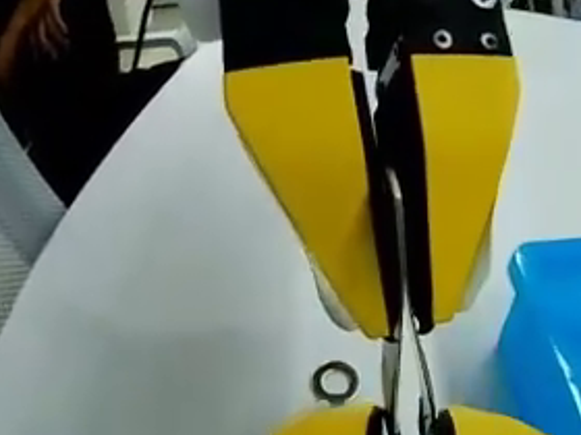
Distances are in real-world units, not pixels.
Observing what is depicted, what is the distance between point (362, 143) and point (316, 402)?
4.88 inches

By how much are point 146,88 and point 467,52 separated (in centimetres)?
85.5

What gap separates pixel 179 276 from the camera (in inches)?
8.59

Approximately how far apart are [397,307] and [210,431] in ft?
0.38

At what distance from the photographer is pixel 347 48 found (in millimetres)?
68

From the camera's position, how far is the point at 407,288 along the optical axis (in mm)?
75

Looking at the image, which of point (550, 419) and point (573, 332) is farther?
point (573, 332)

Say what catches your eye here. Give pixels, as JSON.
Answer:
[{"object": "tweezers", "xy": [395, 363]}]

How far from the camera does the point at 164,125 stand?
344 millimetres

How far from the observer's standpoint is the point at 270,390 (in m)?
0.17

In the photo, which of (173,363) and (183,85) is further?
(183,85)

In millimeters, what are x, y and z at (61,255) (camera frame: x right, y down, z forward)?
(-140, 22, 238)

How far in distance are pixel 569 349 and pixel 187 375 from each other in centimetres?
16.4

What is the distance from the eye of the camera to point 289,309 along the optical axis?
7.74 inches

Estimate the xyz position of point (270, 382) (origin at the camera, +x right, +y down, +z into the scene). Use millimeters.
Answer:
(-11, 66, 169)

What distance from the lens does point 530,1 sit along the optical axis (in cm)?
177.0

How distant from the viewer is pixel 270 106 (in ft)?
0.22

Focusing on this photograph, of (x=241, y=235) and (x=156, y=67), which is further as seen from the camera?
(x=156, y=67)
